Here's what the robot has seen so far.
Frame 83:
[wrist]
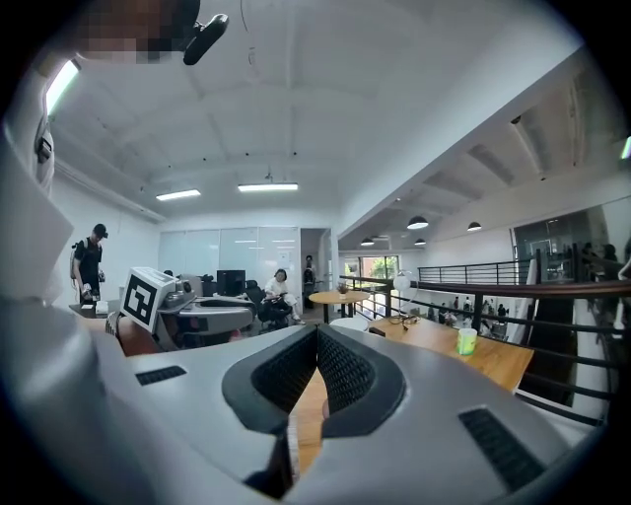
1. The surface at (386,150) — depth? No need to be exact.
1.8 metres.
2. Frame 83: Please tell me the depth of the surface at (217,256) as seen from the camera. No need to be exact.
3.6 metres.
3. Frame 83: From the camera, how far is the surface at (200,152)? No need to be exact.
2.5 metres.
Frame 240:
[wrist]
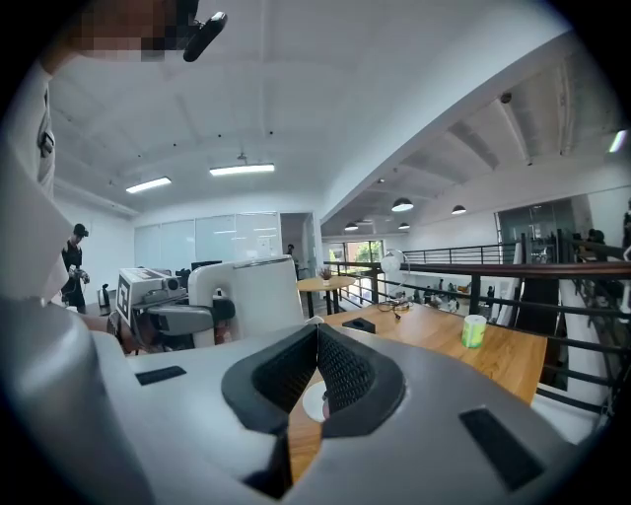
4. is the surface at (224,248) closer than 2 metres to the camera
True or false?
False.
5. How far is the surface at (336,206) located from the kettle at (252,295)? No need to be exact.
3.0 metres.
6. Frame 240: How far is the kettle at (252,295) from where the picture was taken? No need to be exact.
0.2 metres.
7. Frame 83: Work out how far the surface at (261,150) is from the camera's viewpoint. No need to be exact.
2.8 metres.
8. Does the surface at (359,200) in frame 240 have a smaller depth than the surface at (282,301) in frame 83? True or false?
False.
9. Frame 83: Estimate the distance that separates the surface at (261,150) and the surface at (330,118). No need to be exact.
1.6 metres.
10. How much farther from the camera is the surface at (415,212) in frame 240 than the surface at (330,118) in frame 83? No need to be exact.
4.5 metres.
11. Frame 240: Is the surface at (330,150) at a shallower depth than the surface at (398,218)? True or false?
True.
